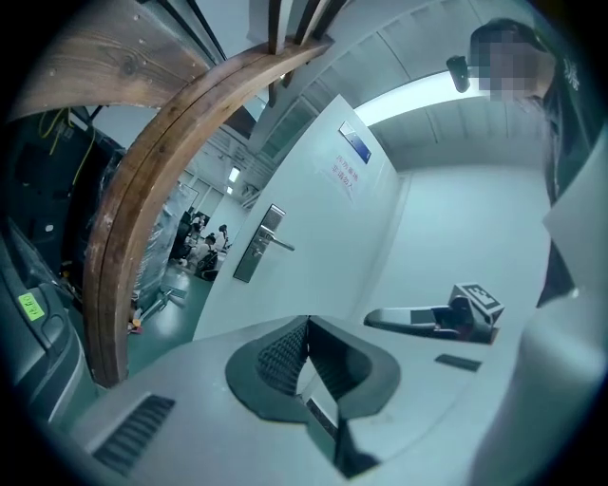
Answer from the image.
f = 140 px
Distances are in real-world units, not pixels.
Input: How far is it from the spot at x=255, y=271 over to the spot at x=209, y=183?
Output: 188.7in
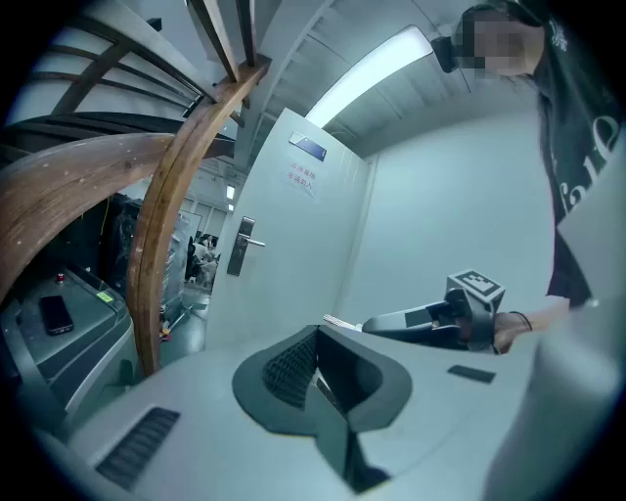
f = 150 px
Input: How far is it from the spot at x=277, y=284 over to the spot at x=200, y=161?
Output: 35.3in
